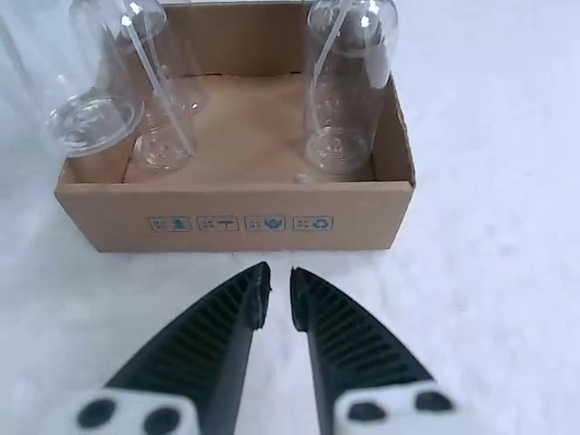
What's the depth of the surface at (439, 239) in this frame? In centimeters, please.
Around 22.8 centimeters.
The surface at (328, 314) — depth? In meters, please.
The depth is 0.113 meters.
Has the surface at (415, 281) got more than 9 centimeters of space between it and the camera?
Yep.
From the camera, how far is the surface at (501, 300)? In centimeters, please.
It's roughly 20.8 centimeters from the lens.
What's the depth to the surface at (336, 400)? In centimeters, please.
Maybe 7.9 centimeters.
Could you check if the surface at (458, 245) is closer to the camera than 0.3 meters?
Yep.
